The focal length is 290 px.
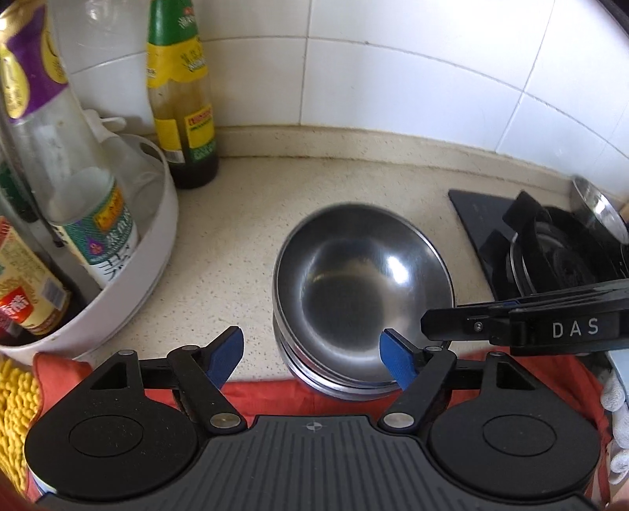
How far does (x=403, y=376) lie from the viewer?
0.363ft

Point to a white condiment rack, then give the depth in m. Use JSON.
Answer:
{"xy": [130, 275], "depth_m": 0.205}

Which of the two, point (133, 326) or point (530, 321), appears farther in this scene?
point (133, 326)

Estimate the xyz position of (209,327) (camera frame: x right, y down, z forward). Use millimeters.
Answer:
(-91, 51, 240)

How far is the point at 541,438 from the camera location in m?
0.043

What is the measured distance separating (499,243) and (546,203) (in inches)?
9.40

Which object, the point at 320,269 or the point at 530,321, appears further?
the point at 320,269

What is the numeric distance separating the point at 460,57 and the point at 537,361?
0.369 metres

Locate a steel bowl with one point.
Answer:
(361, 291)

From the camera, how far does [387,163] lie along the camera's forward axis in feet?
1.312

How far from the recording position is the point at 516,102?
12.47 inches

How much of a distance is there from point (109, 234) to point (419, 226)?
0.315 m

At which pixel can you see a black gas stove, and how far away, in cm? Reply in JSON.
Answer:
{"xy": [550, 244], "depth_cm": 31.4}

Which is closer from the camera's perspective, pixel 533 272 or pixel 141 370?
pixel 141 370

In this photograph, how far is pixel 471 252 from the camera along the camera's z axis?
0.320 metres

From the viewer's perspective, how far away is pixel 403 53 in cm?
27.6

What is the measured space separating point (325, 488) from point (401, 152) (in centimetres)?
42.3

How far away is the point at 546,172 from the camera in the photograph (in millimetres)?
414

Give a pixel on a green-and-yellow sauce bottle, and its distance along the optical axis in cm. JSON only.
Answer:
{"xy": [183, 106], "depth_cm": 24.2}

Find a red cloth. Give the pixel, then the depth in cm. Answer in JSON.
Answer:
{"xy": [267, 397], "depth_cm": 21.0}

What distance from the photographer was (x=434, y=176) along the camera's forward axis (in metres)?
0.399

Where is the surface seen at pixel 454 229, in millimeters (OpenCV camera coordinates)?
(174, -48, 339)
